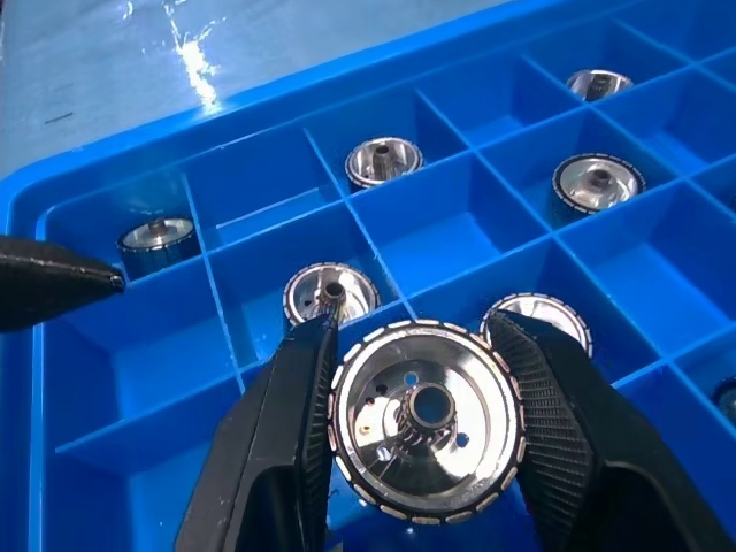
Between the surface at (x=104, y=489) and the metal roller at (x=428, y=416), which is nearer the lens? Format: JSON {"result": "metal roller at (x=428, y=416)"}
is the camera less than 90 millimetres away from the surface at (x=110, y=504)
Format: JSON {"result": false}
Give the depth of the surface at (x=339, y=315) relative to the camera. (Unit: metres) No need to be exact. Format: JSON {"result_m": 0.16}
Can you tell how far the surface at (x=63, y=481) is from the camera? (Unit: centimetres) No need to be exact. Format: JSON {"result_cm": 12}
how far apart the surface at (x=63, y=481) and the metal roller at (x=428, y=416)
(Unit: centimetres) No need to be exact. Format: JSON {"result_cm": 10}
